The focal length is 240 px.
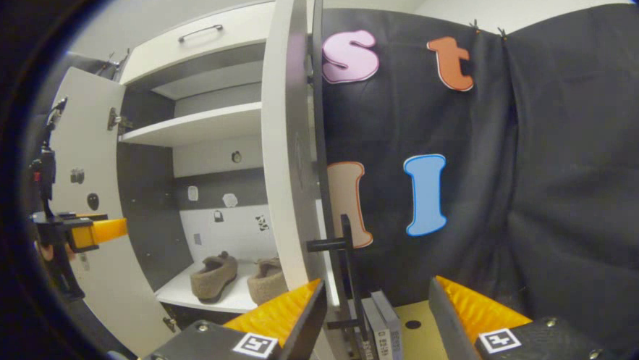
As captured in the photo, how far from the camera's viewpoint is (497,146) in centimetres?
64.9

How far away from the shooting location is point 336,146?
688 millimetres

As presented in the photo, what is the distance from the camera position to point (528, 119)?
0.58 m

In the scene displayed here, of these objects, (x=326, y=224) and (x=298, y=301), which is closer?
(x=298, y=301)

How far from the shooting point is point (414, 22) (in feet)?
2.15

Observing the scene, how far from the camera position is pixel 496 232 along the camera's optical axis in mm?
709

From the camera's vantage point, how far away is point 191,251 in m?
0.71

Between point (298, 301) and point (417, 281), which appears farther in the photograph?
point (417, 281)

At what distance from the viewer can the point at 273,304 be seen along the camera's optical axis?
0.11 metres

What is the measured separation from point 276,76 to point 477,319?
0.634 ft

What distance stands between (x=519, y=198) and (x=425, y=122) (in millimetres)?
508

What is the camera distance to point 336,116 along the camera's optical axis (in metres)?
0.68

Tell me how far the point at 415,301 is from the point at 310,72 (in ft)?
3.10

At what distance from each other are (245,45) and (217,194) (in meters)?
0.49

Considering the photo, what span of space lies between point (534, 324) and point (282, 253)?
15.0 cm

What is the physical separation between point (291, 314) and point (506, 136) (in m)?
0.95

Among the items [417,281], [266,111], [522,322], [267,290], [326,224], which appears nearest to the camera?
[522,322]

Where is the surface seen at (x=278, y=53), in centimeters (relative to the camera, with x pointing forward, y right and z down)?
(14.0, -3.4, -9.9)

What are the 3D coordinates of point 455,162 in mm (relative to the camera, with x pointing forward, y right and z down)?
(688, 454, -71)

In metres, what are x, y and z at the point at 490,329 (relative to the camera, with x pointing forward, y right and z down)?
(0.058, 0.066, 0.073)

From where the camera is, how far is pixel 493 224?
0.70 m

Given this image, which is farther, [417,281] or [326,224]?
[417,281]

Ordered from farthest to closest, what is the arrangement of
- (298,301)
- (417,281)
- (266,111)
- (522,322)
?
(417,281)
(266,111)
(298,301)
(522,322)
